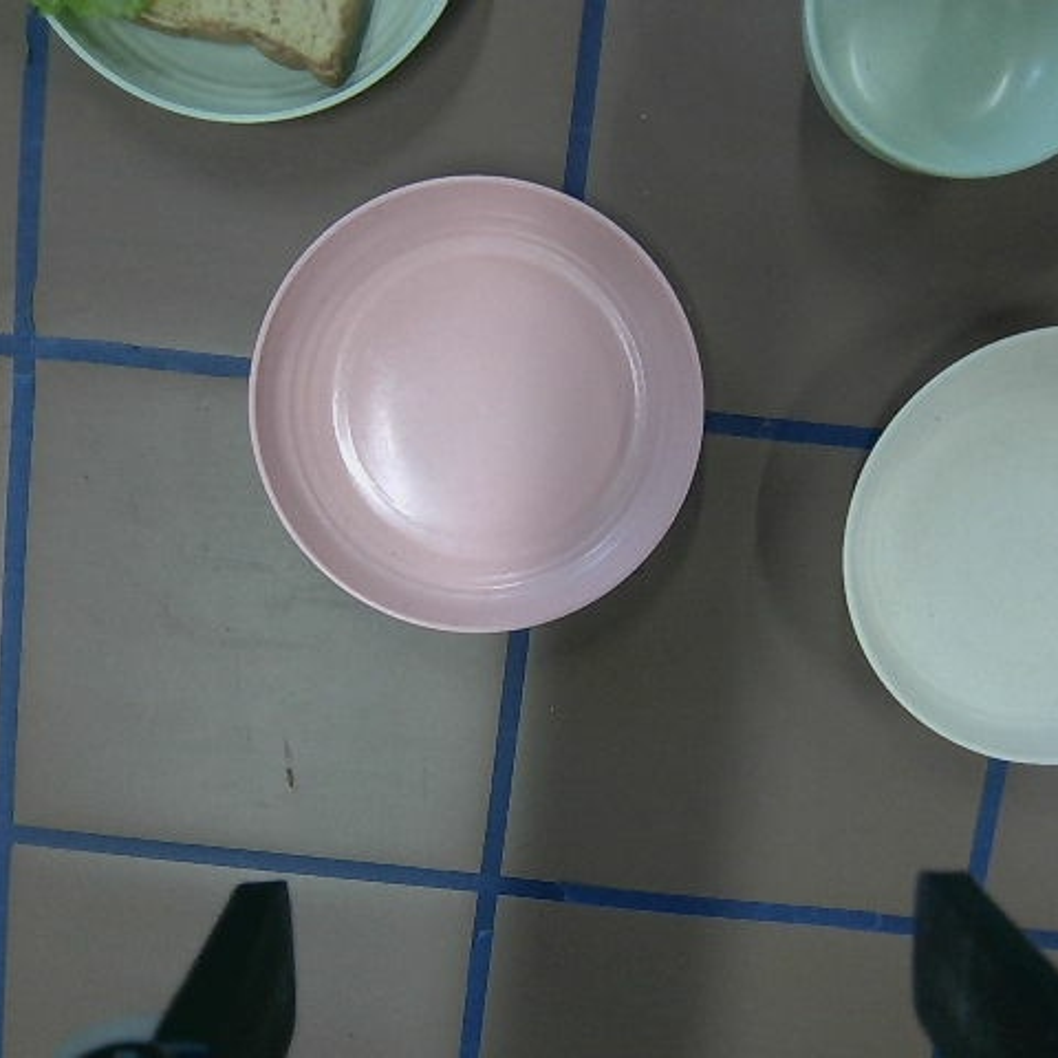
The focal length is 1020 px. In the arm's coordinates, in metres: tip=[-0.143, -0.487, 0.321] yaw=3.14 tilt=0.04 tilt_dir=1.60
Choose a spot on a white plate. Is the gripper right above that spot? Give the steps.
White plate: pixel (1032, 560)
Spot straight below the gripper: (543, 555)
Gap right in the picture ≈ 0.231 m
Gap up in the picture ≈ -0.005 m
Picture right, in the arm's axes = (cos(yaw), sin(yaw)) = (cos(3.14), sin(3.14)) = (-1.000, 0.002)
Picture up, in the arm's axes = (-sin(yaw), cos(yaw)) = (-0.002, -1.000)
Move = gap right × picture right + gap up × picture up = 0.231 × (-1.000, 0.002) + (-0.005) × (-0.002, -1.000) = (-0.231, 0.005) m
Goal = tip + move = (-0.143, -0.487) + (-0.231, 0.005) = (-0.374, -0.482) m
Distance to move = √((-0.231)² + 0.005²) = 0.231 m
Lined up (within 0.02 m)? 0.231 ≥ 0.02, so no
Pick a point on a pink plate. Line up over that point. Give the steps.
Pink plate: pixel (479, 375)
Spot straight below the gripper: (543, 555)
Gap right in the picture ≈ -0.029 m
Gap up in the picture ≈ 0.084 m
Picture right, in the arm's axes = (cos(yaw), sin(yaw)) = (cos(3.14), sin(3.14)) = (-1.000, 0.002)
Picture up, in the arm's axes = (-sin(yaw), cos(yaw)) = (-0.002, -1.000)
Move = gap right × picture right + gap up × picture up = -0.029 × (-1.000, 0.002) + 0.084 × (-0.002, -1.000) = (0.029, -0.084) m
Goal = tip + move = (-0.143, -0.487) + (0.029, -0.084) = (-0.114, -0.571) m
Distance to move = √(0.029² + (-0.084)²) = 0.089 m
Lined up to begin with (within 0.02 m)? 0.089 ≥ 0.02, so no
